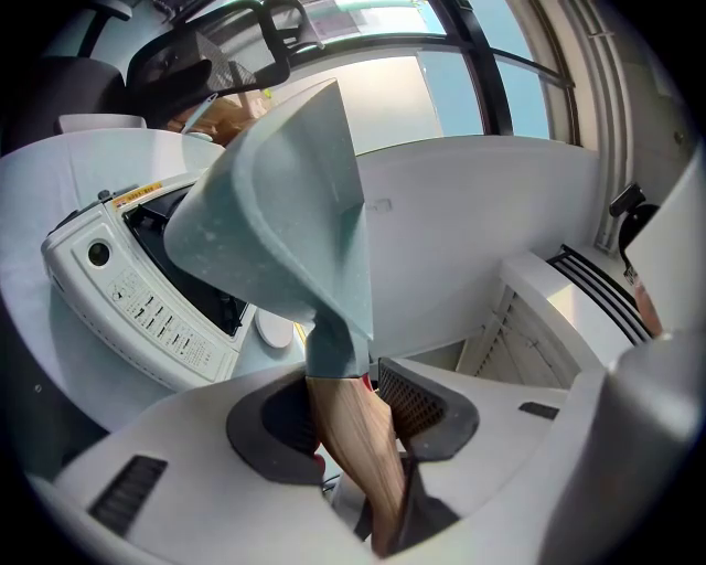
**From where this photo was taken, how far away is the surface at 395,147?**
88.6 cm

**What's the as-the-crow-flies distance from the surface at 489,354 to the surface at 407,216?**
278.3 cm

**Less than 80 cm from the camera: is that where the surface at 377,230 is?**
no

